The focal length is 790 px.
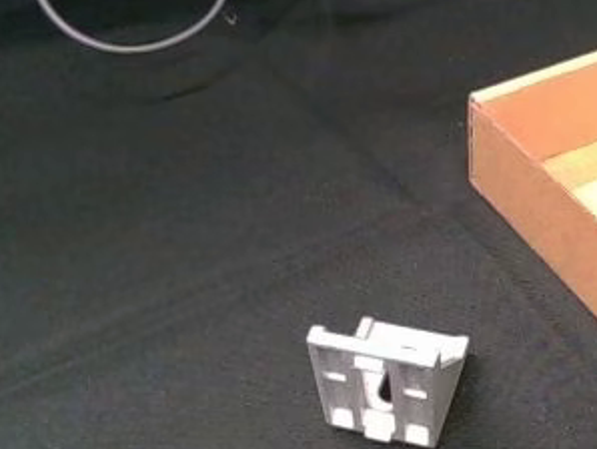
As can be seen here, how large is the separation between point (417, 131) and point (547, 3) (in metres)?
0.132

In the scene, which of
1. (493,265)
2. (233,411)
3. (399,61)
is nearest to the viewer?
(233,411)

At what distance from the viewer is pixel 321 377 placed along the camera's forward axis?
0.219m

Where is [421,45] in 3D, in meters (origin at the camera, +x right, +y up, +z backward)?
(0.062, 0.089, -0.391)

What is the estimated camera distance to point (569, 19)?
15.54 inches

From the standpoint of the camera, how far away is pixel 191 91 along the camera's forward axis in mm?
381

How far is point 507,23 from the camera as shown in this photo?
15.71 inches

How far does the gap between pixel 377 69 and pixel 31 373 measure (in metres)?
0.208

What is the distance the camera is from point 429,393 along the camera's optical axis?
20.5cm

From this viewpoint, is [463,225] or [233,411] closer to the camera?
[233,411]

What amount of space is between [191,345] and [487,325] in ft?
0.323

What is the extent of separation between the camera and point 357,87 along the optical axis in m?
0.369

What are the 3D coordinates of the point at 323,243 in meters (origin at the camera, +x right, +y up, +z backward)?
(0.010, -0.007, -0.295)

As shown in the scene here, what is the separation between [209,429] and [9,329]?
87mm

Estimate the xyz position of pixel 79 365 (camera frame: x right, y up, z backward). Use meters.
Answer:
(-0.071, -0.046, -0.268)

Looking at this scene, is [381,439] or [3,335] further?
[3,335]

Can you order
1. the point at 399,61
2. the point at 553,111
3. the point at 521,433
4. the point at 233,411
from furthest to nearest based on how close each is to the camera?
the point at 399,61
the point at 553,111
the point at 233,411
the point at 521,433

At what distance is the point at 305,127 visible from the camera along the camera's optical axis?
1.150 feet

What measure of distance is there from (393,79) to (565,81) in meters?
0.098

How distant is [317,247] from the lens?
0.294m

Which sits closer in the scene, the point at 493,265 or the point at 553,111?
the point at 493,265

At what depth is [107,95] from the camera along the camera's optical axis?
0.387m
